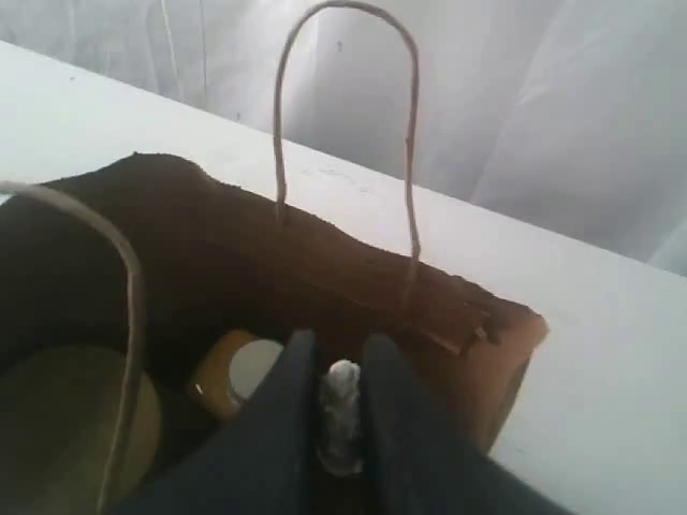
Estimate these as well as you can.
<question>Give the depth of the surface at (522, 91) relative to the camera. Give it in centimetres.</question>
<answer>~58.3 centimetres</answer>
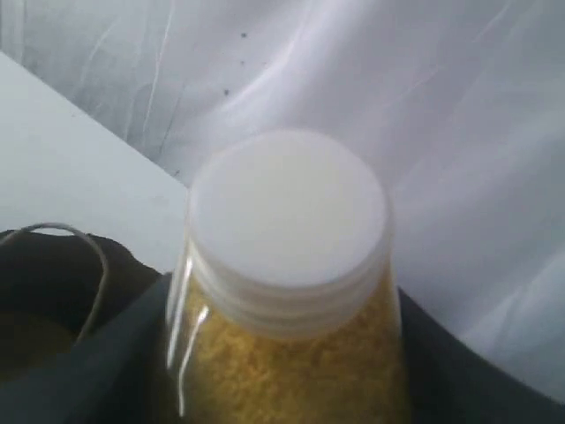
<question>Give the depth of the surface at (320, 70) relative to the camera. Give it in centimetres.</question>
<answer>~52.0 centimetres</answer>
